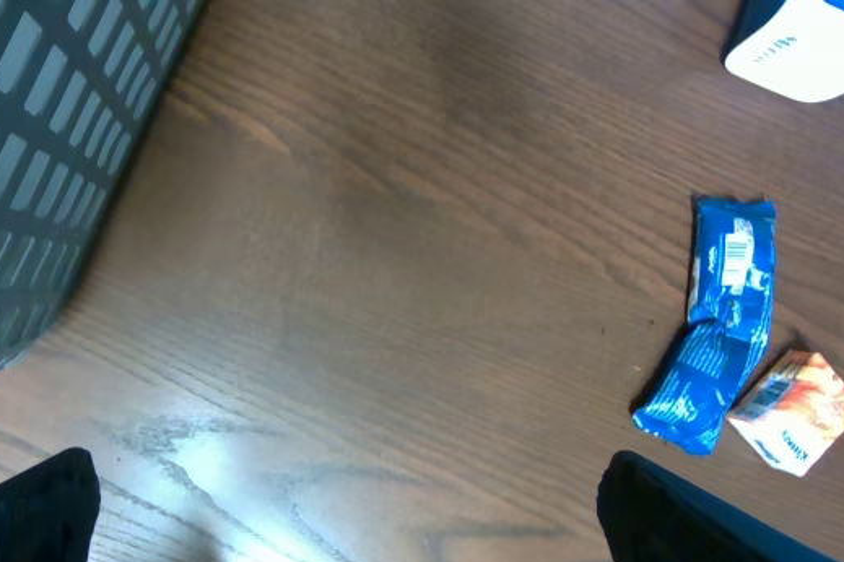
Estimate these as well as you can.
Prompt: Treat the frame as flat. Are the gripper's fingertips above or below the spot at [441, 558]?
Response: Above

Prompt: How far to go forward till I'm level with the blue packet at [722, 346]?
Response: 9.7 inches

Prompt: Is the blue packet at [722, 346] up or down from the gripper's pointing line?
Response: Down

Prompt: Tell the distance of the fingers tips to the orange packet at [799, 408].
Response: 16.5 inches

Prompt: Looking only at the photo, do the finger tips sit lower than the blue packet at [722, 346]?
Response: Yes

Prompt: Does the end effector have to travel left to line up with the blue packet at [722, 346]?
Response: No

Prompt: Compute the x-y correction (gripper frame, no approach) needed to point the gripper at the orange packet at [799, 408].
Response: 12.5 inches right / 6.3 inches down

